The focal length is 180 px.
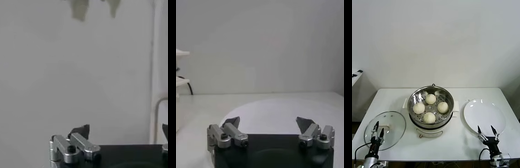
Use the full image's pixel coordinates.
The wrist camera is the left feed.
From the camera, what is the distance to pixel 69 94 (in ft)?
2.27

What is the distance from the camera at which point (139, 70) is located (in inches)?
24.79

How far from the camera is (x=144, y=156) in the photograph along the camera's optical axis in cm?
14.9

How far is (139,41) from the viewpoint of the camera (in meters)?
0.62

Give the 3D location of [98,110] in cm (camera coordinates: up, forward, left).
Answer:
(-10.0, 68.0, -5.4)

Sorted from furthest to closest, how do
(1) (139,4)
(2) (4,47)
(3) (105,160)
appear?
(2) (4,47), (1) (139,4), (3) (105,160)

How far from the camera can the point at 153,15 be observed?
1.945 feet

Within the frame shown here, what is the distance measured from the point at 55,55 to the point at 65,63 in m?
0.04

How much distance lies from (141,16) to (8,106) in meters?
0.59

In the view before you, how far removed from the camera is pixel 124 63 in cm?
63.7

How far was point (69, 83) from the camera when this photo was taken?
2.248 feet

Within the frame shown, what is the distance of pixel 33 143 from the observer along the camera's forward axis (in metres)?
0.75

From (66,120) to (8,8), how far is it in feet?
1.47

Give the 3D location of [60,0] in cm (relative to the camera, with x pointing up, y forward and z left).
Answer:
(28.5, 65.0, 7.8)

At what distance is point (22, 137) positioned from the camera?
75.1cm

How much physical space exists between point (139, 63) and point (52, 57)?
12.42 inches

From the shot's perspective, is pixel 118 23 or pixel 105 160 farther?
pixel 118 23

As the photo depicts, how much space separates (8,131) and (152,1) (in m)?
0.72

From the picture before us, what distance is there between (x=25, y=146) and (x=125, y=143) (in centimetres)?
39.3

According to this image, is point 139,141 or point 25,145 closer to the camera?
point 139,141

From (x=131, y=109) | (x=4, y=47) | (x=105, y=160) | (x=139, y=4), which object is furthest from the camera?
(x=4, y=47)

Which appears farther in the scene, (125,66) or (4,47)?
(4,47)

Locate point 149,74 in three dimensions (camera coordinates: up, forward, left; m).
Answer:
(0.035, 0.624, -0.233)
